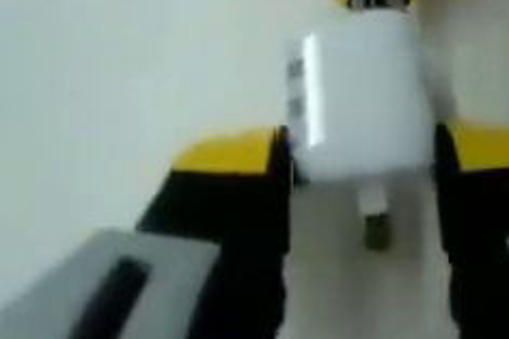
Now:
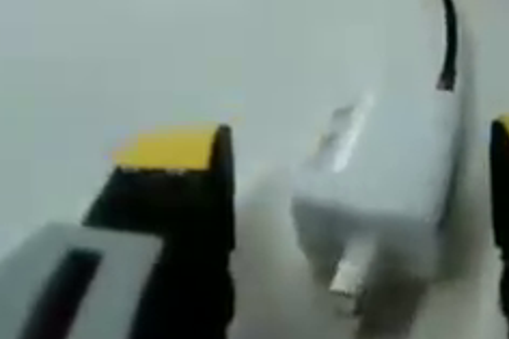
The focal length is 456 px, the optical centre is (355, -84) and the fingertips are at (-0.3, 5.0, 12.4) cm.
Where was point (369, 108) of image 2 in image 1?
[318, 57]
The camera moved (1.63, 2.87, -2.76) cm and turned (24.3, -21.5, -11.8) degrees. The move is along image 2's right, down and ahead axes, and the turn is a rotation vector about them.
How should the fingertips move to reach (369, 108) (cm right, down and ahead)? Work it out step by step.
In image 1: (318, 57)
Lens distortion: significant, but it mostly cancels in the depth
Corrected for the turn = (318, 57) rotated by (-24.3, 21.5, 11.8) degrees = (446, 335)
Shift in y = 335 − 108 = 227 px
Pixels from centre = 335 − (-84) = 419 px
Depth = (focal length × move down − pixels from centre × move ahead) / shift = (456 × 2.87 − 419 × (-2.76)) / 227 = (1308.72 − (-1156.44)) / 227 = 2465.16 / 227 = 10.9 cm
Right of the camera ≈ 0.4 cm
Down from the camera ≈ 4.9 cm
Offset = (right, down, depth) − fingertips = (0.4, 4.9, 10.9) − (-0.3, 5.0, 12.4) = (0.7, -0.1, -1.5) cm
Between the fingers? yes
